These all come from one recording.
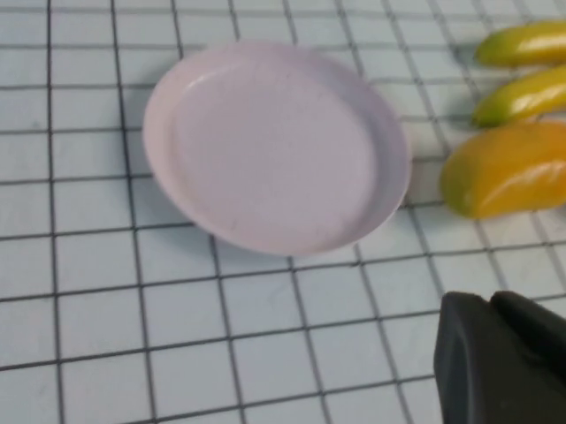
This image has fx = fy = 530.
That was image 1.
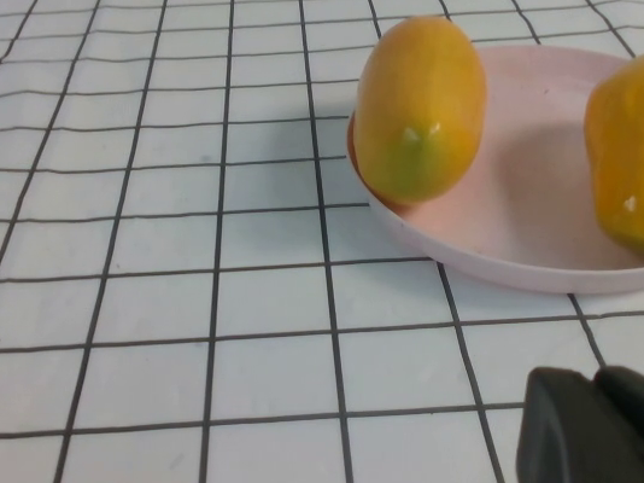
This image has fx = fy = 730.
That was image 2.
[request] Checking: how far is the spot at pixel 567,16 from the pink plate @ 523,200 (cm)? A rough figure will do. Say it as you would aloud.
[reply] twenty centimetres
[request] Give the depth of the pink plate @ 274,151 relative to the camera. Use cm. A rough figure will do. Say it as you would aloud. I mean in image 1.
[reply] thirty-eight centimetres
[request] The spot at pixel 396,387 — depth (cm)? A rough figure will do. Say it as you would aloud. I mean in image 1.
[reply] thirty-two centimetres
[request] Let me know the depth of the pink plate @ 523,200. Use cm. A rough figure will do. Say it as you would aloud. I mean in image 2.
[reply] thirty-four centimetres
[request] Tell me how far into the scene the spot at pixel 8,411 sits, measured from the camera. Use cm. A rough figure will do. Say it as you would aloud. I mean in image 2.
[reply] twenty-six centimetres
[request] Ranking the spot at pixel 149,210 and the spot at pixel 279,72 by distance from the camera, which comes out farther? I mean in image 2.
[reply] the spot at pixel 279,72
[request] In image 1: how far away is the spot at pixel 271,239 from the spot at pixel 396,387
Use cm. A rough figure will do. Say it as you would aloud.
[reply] twelve centimetres
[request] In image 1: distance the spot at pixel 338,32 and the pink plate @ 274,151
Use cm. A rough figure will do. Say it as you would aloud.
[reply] fourteen centimetres
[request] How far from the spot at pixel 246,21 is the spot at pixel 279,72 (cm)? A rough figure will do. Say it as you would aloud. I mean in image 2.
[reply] eight centimetres
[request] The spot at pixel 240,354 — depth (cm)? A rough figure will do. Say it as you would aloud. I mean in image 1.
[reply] thirty-two centimetres
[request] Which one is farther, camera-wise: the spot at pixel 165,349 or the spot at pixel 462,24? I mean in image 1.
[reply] the spot at pixel 462,24
